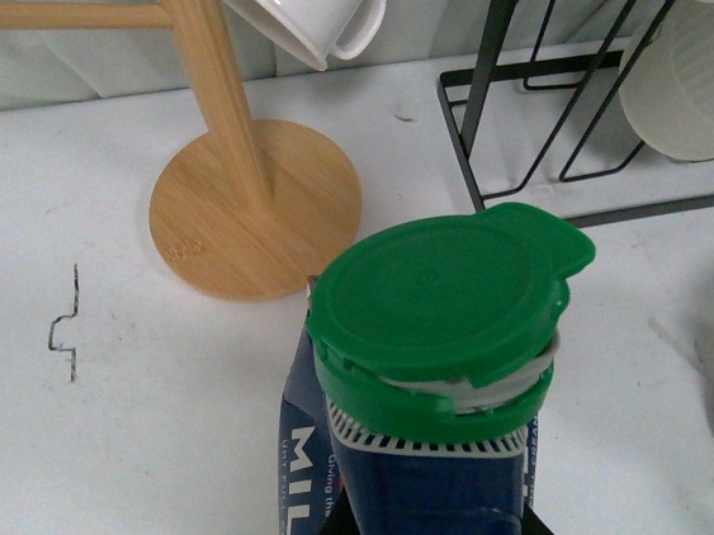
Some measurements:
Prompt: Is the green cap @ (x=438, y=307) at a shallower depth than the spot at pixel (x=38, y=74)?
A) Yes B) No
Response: A) Yes

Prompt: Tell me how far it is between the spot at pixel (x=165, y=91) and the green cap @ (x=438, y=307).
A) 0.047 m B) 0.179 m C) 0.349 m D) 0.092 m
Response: C) 0.349 m

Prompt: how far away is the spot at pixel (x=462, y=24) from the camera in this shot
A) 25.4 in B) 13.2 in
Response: B) 13.2 in

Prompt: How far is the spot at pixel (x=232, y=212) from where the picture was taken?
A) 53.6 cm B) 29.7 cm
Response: B) 29.7 cm

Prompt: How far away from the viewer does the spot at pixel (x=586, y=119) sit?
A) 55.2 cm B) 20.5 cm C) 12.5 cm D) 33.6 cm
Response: D) 33.6 cm

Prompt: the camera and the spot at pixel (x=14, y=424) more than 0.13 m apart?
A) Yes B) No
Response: A) Yes

